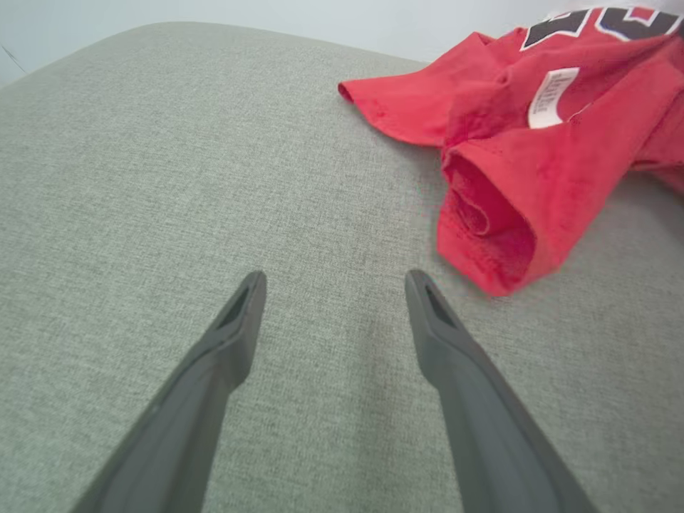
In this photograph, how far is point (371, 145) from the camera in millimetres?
219

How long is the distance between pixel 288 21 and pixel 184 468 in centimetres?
62.7

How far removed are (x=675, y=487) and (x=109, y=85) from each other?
1.271 feet

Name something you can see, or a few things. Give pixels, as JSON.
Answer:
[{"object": "garment", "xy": [538, 164]}]

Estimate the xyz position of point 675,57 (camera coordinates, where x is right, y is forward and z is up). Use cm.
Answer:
(19.4, 19.4, 11.6)

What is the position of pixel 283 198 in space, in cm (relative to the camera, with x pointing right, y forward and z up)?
(-3.0, 18.2, 3.1)

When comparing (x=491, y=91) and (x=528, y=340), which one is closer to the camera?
(x=528, y=340)

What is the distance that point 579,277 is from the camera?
0.561ft

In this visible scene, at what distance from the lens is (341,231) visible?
0.172 metres

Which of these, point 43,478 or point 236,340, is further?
point 43,478

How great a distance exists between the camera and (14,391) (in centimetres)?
11.6

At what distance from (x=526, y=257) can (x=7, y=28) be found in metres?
0.947

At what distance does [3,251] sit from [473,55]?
321mm

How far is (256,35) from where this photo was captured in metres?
0.353

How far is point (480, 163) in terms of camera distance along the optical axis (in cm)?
16.2

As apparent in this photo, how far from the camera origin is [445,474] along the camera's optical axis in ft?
0.384

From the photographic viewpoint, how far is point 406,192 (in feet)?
0.638

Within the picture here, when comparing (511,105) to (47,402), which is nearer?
(47,402)
